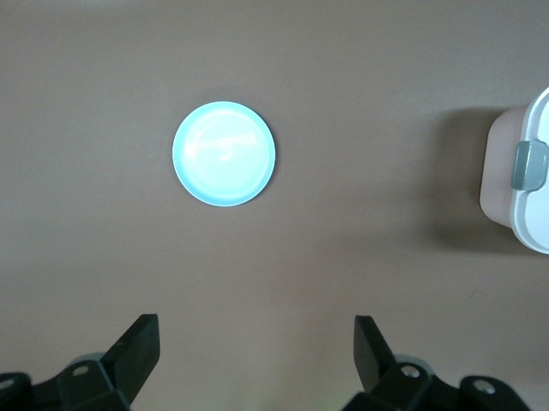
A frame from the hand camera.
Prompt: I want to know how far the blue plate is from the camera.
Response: Approximately 60.1 cm.

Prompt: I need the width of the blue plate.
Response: 18.5 cm, roughly.

